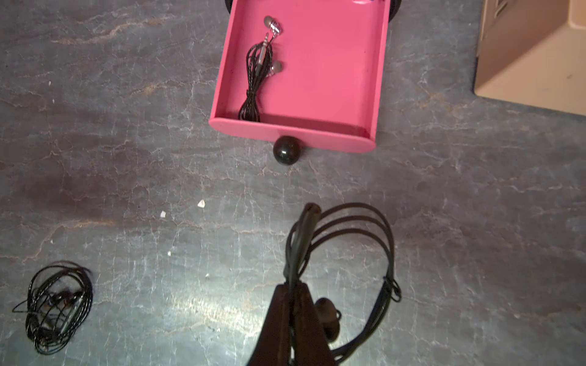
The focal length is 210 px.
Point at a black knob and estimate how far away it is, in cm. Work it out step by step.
Pixel: (287, 146)
Edge pixels: (273, 150), (301, 150)
Apparent size = 301 - 273 = 28 px
Real size: about 2.9 cm
Distance = focal length * real size / apparent size = 210 * 2.9 / 28 = 21.8 cm
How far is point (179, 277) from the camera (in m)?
0.233
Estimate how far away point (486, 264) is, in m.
0.208
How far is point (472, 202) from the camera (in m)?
0.220
